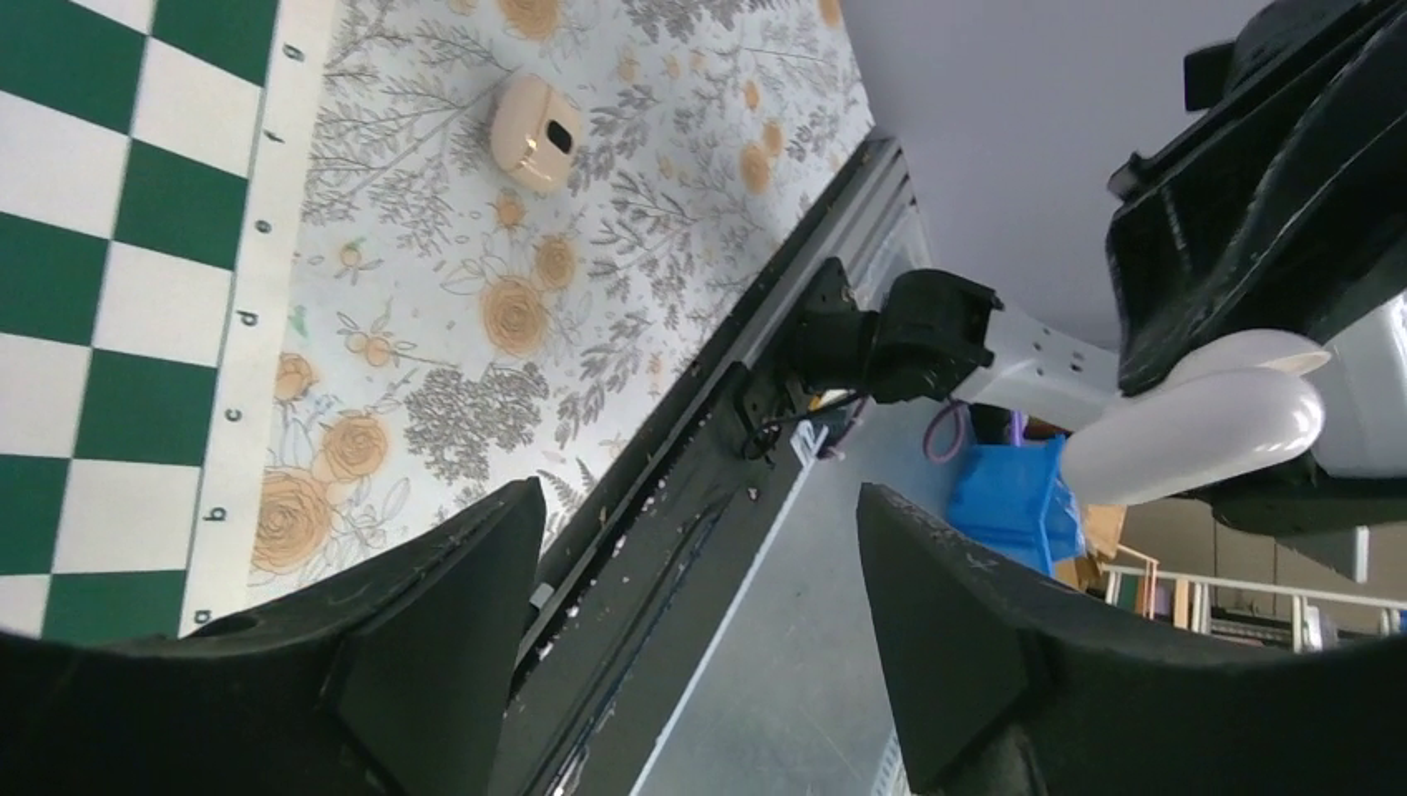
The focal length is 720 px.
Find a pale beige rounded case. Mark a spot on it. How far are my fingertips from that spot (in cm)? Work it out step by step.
Where the fingertips would meet: at (696, 495), depth ≈ 14.9 cm
Pale beige rounded case: at (535, 133), depth ≈ 35.3 cm
Ahead = object depth - fingertip depth = 35.3 - 14.9 = 20.4 cm
Right of the fingertips ≈ -8.3 cm
Down from the fingertips ≈ -15.4 cm
Straight-line distance = √(ahead² + right² + down²) = √(20.4² + (-8.3)² + (-15.4)²) = 26.9 cm
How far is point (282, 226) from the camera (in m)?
0.282
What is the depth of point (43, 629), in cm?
22.6
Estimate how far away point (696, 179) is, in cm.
49.2
